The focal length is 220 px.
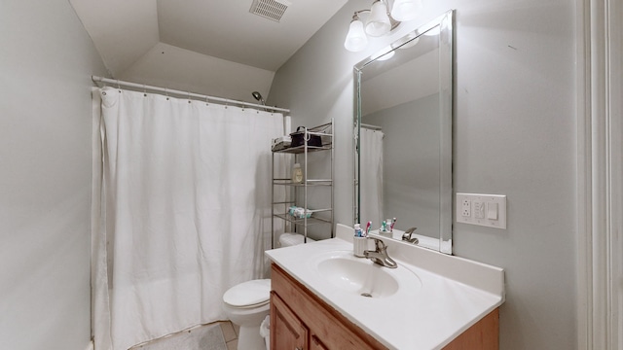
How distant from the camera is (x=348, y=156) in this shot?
1.47m

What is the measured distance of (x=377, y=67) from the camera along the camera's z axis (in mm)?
1271

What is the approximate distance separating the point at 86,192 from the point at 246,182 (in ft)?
3.47

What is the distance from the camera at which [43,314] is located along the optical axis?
3.09 feet

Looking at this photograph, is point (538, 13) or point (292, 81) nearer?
point (538, 13)

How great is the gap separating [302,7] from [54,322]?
223cm

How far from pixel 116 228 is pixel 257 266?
44.5 inches

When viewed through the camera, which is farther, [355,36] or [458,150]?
[355,36]

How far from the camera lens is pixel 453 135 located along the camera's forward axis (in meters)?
0.92

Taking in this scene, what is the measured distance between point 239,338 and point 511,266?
1.57 meters

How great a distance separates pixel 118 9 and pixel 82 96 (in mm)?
589

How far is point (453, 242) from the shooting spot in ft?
3.00

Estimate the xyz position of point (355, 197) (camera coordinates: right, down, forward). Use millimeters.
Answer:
(284, 147, 1403)

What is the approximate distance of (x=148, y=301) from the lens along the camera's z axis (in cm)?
166

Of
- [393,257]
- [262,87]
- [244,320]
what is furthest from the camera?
[262,87]

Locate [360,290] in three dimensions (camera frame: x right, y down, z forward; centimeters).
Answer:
(24, 55, 105)

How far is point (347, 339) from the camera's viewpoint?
68cm

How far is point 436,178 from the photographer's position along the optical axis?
98 centimetres

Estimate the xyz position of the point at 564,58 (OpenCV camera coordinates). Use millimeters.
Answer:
(769, -354, 666)

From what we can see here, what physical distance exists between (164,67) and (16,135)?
5.34ft

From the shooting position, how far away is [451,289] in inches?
32.1

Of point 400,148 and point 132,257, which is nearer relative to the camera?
point 400,148

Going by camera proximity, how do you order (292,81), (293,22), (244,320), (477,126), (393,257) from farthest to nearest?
1. (292,81)
2. (293,22)
3. (244,320)
4. (393,257)
5. (477,126)
